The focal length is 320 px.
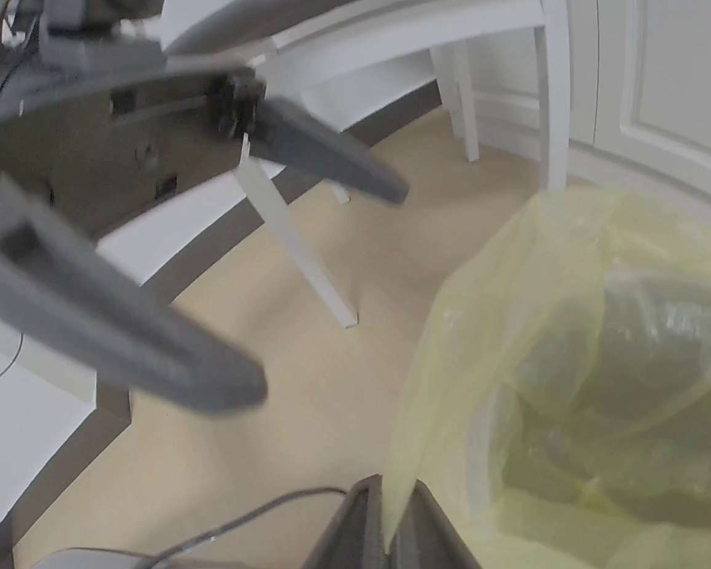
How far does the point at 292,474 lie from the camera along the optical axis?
400 mm

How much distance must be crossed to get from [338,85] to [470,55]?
1.180ft

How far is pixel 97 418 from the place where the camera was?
0.543 metres

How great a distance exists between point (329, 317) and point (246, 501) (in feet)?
1.074

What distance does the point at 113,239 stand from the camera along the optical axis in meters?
0.688

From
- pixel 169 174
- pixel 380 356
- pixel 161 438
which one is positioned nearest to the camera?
pixel 169 174

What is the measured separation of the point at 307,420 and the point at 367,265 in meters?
0.301

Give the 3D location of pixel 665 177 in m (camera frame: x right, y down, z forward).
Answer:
(0.509, -0.194, 0.376)

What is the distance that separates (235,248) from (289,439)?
576 mm

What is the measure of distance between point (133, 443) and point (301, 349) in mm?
449

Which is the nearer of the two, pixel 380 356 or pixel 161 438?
pixel 380 356

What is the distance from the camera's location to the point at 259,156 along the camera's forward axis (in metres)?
0.132

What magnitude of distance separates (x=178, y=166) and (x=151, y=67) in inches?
1.48

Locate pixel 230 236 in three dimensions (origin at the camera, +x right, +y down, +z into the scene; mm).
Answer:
(-337, -132, 841)

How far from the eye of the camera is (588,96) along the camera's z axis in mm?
415

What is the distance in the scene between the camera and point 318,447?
0.413 meters

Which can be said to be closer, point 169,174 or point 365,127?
point 169,174

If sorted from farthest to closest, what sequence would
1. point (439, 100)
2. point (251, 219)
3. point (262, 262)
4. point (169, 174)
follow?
point (439, 100)
point (251, 219)
point (262, 262)
point (169, 174)

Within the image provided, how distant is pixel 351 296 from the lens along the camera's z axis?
22.63 inches

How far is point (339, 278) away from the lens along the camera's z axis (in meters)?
0.614

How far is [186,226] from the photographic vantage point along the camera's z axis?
30.21 inches

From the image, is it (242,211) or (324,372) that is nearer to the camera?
(324,372)

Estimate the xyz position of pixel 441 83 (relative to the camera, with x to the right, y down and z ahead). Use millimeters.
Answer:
(197, -484, 681)
